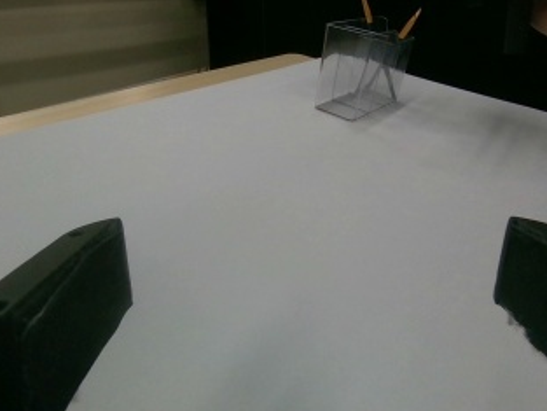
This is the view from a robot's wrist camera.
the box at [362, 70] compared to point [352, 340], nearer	point [352, 340]
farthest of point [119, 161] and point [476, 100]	point [476, 100]
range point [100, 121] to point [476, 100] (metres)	0.52
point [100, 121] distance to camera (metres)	0.40
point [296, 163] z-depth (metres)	0.37
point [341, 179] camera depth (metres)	0.35
